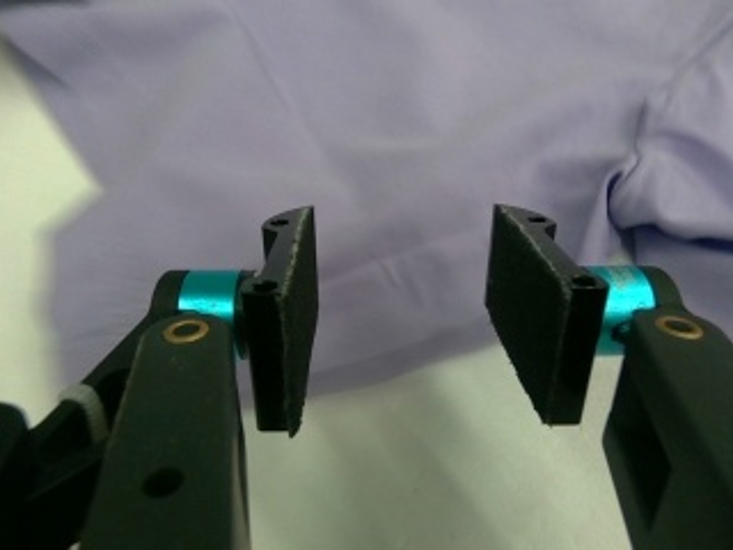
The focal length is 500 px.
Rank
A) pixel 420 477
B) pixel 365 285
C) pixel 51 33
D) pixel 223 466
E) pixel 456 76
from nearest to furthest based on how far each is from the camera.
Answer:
pixel 223 466 → pixel 420 477 → pixel 365 285 → pixel 456 76 → pixel 51 33

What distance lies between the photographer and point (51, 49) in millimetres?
189

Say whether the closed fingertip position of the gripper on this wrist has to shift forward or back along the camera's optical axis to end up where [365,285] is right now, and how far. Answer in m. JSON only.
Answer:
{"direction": "forward", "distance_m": 0.021}

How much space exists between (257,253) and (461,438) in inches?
2.86

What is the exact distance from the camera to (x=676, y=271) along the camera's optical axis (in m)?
0.130

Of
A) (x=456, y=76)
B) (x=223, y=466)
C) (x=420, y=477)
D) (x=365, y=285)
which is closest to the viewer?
(x=223, y=466)

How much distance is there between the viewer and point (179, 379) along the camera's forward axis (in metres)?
0.064

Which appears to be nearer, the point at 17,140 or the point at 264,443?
the point at 264,443

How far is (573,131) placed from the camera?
15.2 centimetres

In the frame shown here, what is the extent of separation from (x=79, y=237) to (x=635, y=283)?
5.75 inches

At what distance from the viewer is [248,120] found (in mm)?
164

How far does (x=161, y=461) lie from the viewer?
0.052 metres

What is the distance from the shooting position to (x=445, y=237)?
0.138 meters

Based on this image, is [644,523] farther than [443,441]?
No

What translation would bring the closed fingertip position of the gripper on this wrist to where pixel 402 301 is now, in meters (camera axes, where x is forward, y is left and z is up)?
(0.018, -0.001, 0.000)

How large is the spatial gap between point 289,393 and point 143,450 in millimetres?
30

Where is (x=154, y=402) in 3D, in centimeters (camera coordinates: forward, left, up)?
(6.1, 2.6, -1.6)

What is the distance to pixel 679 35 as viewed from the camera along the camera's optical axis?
0.169 meters

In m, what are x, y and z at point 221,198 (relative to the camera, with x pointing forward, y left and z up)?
(0.150, 0.044, 0.023)

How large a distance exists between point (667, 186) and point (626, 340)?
9.0 cm

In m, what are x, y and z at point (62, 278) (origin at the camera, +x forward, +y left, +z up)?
(0.141, 0.087, -0.001)

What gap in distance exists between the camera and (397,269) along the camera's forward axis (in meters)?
0.135

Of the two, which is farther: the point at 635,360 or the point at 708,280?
the point at 708,280

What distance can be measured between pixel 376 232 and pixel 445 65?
7.0 cm

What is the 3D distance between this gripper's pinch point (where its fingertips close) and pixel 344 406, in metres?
0.029

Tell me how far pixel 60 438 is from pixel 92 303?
3.22 inches

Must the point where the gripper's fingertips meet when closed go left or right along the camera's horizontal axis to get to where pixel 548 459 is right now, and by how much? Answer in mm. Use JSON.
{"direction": "right", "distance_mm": 32}
